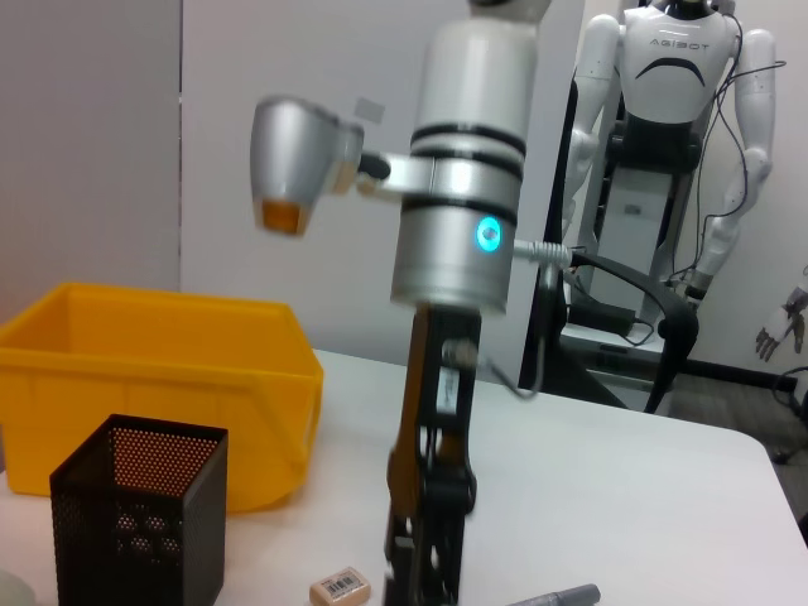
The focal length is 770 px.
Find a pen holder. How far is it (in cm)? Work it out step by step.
Pixel: (139, 523)
Edges: (52, 510), (225, 510)
Apparent size = 225 - 52 = 173 px
Real size: about 9.4 cm
Distance from the camera = focal length * real size / apparent size = 770 * 9.4 / 173 = 41.8 cm
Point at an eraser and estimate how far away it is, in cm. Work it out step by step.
Pixel: (341, 587)
Edges: (311, 586), (370, 586)
Apparent size = 370 - 311 = 59 px
Real size: about 3.6 cm
Distance from the camera = focal length * real size / apparent size = 770 * 3.6 / 59 = 47.0 cm
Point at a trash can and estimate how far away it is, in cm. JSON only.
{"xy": [164, 380], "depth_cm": 50.5}
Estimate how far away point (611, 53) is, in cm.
214.2
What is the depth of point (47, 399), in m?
0.513
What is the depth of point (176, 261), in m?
0.853
